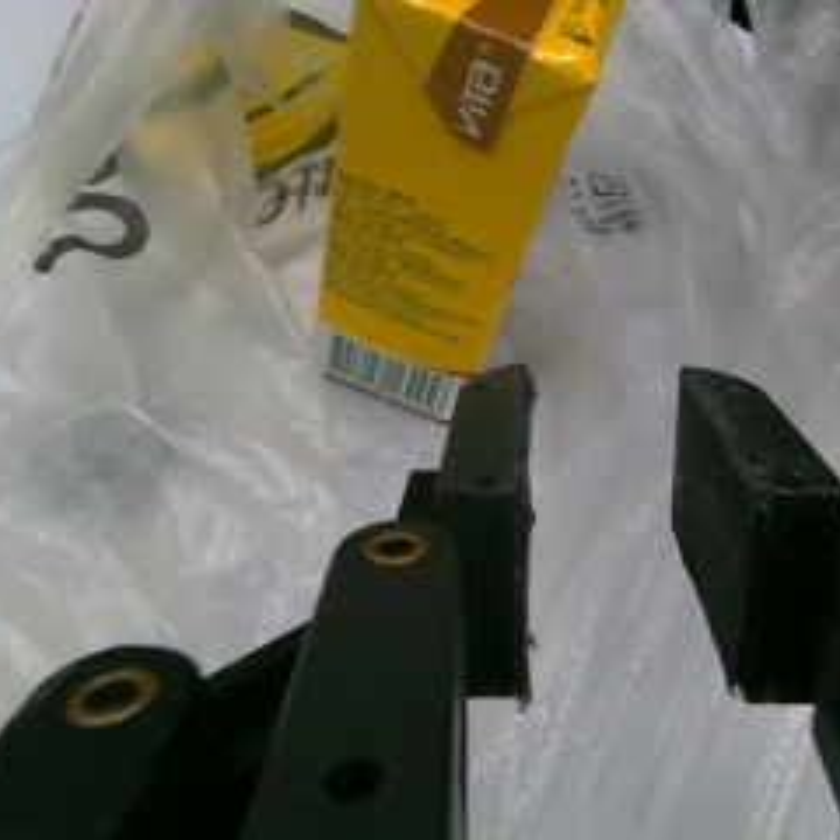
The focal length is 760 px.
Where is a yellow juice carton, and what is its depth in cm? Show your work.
Pixel: (463, 173)
Endpoints: (336, 145), (539, 213)
Size in the image = √((539 − 336)² + (213 − 145)²) = 214 px
Real size ≈ 3.9 cm
Distance = focal length × real size ÷ size in the image = 760 × 3.9 ÷ 214 = 13.9 cm
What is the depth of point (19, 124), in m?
0.216
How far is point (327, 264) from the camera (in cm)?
16.5
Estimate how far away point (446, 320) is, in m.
0.169
